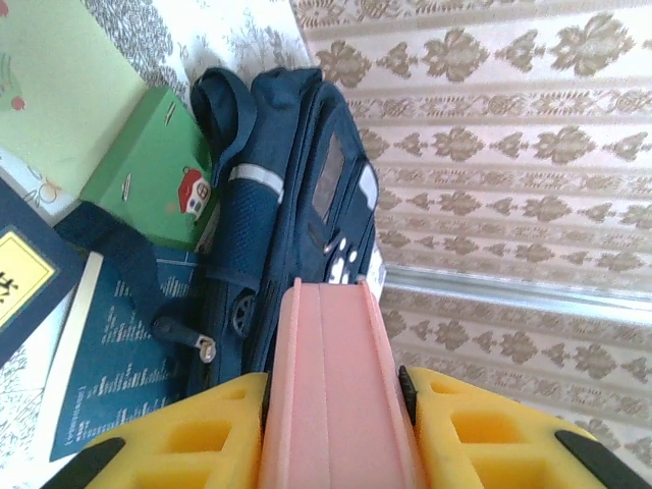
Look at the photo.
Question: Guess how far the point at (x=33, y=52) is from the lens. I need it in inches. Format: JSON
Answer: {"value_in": 7.8}

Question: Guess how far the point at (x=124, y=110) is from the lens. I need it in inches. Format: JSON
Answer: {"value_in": 9.7}

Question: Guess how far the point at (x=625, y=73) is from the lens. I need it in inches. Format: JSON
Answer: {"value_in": 16.3}

